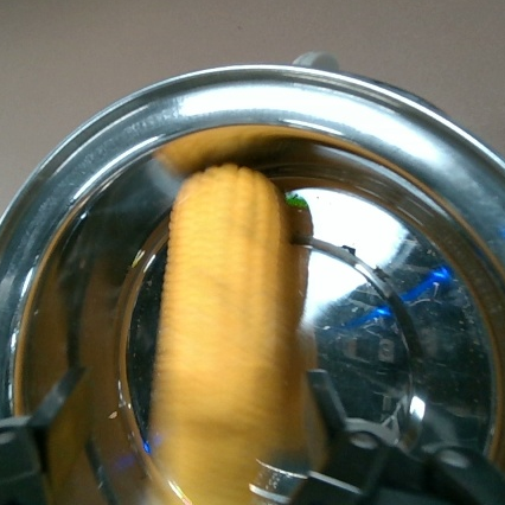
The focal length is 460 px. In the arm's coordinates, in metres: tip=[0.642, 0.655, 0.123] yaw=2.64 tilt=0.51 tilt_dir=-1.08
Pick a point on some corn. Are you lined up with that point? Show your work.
Corn: at (228, 315)
Spot straight below the gripper: (218, 382)
Error right in the image: about 0.004 m
Error up in the image: about 0.025 m
Image right, in the arm's axes = (cos(yaw), sin(yaw)) = (cos(2.64), sin(2.64)) = (-0.877, 0.481)
Image up, in the arm's axes = (-sin(yaw), cos(yaw)) = (-0.481, -0.877)
Move = error right * image right + error up * image up = 0.004 * (-0.877, 0.481) + 0.025 * (-0.481, -0.877) = (-0.016, -0.020) m
Goal = tip + move = (0.642, 0.655) + (-0.016, -0.020) = (0.626, 0.635) m
Length of the move = sqrt((-0.016)^2 + (-0.020)^2) = 0.026 m
Lined up (within 0.02 m)? 0.026 >= 0.02, so no
